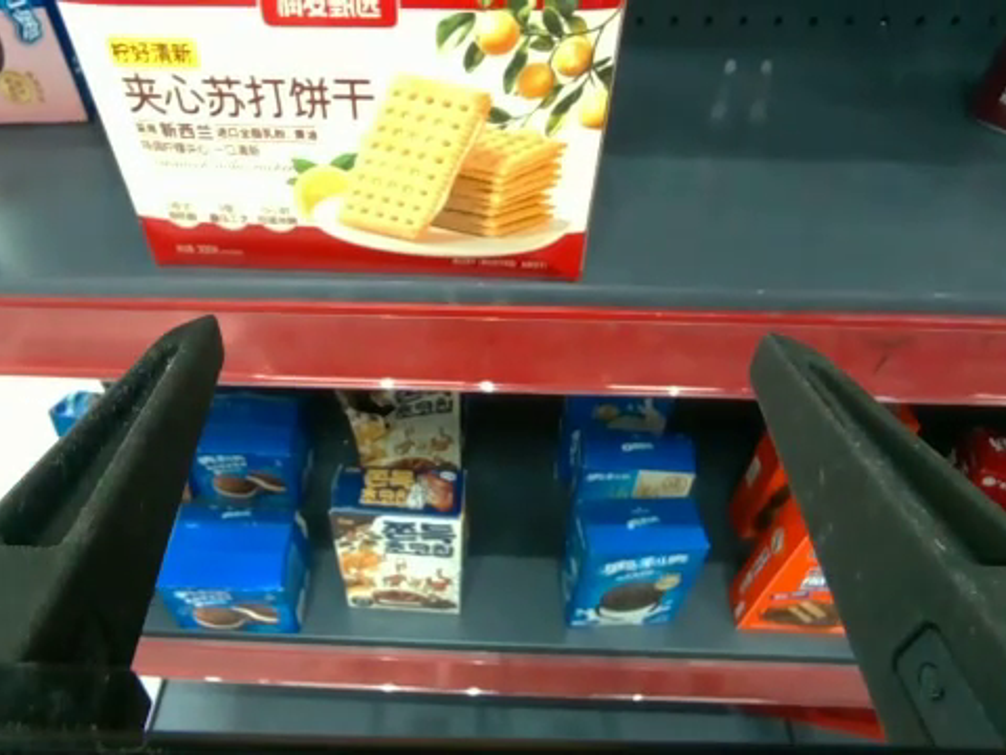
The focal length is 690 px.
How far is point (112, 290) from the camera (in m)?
0.338
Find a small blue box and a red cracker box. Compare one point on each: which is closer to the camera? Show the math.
Small blue box: at (638, 546), depth: about 54.6 cm
Red cracker box: at (355, 135), depth: about 28.0 cm
Compare the depths: 28.0 < 54.6
Closer to the camera: red cracker box
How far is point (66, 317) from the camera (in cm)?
34.0
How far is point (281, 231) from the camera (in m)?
0.318
